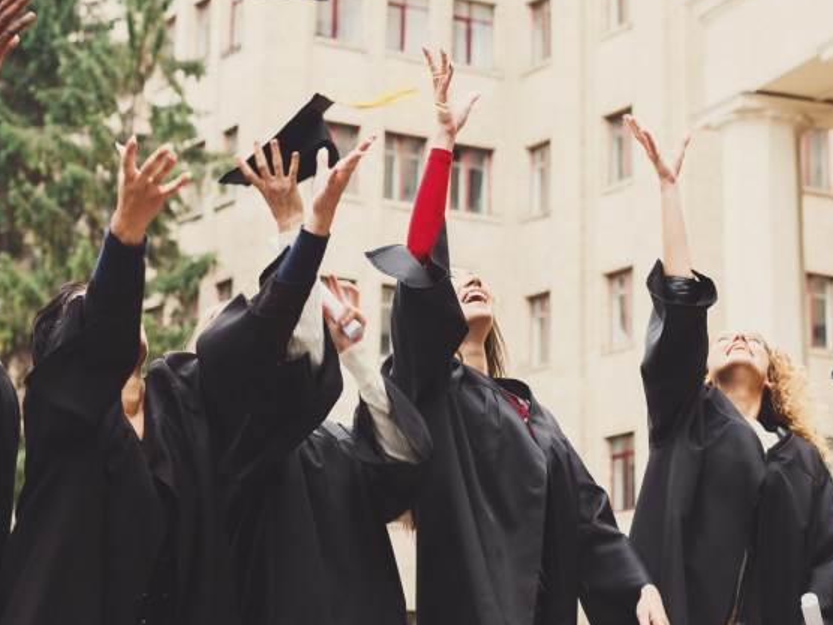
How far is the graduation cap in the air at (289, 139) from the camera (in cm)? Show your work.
Endpoints: (227, 185), (327, 97)
True size ≈ 42.2 cm
Apparent size = √((327 − 227)² + (185 − 97)²) = 133 px
Focal length ≈ 2010 px
Distance from the camera = focal length × true size ÷ apparent size = 2010 × 42.2 ÷ 133 = 637.8 cm
